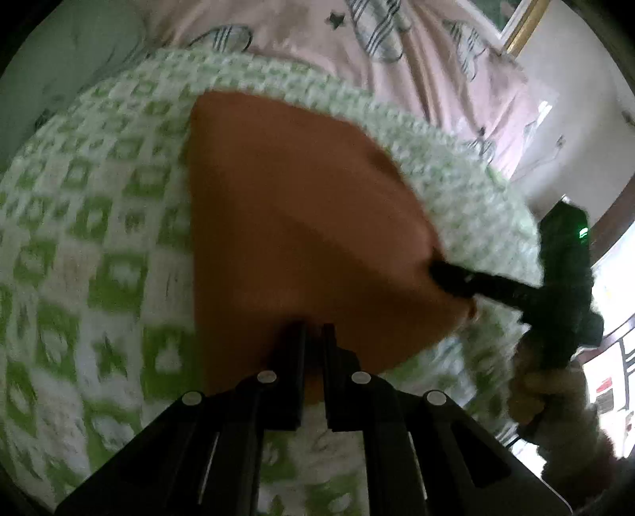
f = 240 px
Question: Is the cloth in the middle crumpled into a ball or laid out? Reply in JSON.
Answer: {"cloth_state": "laid out"}

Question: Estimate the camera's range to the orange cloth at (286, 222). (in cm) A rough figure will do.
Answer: around 15 centimeters

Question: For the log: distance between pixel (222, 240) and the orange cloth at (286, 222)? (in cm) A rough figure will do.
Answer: around 4 centimeters

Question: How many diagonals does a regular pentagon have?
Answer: A regular pentagon has five diagonals.

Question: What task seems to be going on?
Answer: Folding or spreading a cloth

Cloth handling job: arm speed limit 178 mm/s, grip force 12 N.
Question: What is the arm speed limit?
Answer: The arm speed limit is 178 mm/s.

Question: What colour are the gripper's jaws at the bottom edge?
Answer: The gripper's jaws are black.

